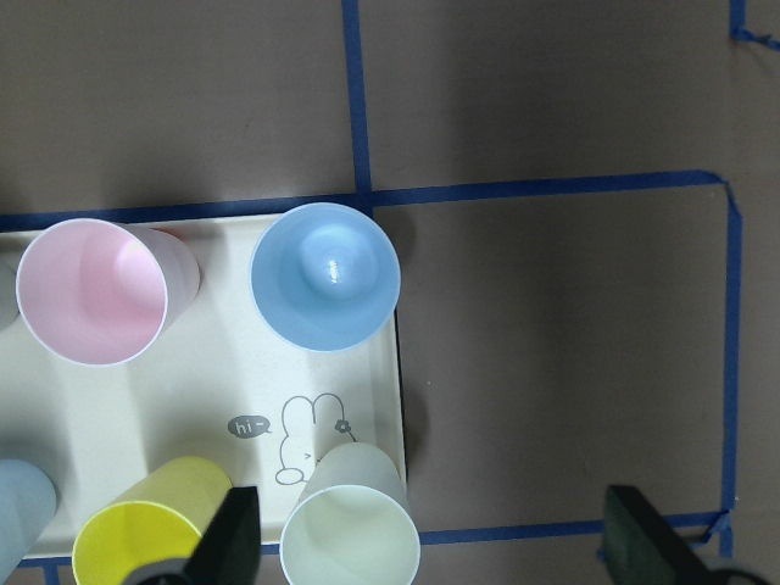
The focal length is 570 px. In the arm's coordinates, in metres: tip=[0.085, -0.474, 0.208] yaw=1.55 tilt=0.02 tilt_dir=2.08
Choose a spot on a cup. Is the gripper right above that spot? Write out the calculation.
Cup: at (350, 533)
Spot straight below the gripper: (408, 346)
Error right in the picture ≈ -0.041 m
Error up in the picture ≈ -0.122 m
Picture right, in the arm's axes = (cos(yaw), sin(yaw)) = (cos(1.55), sin(1.55)) = (0.021, 1.000)
Picture up, in the arm's axes = (-sin(yaw), cos(yaw)) = (-1.000, 0.021)
Move = error right × picture right + error up × picture up = -0.041 × (0.021, 1.000) + (-0.122) × (-1.000, 0.021) = (0.121, -0.044) m
Goal = tip + move = (0.085, -0.474) + (0.121, -0.044) = (0.206, -0.518) m
Distance to move = √(0.121² + (-0.044)²) = 0.129 m
Lined up (within 0.02 m)? 0.129 ≥ 0.02, so no
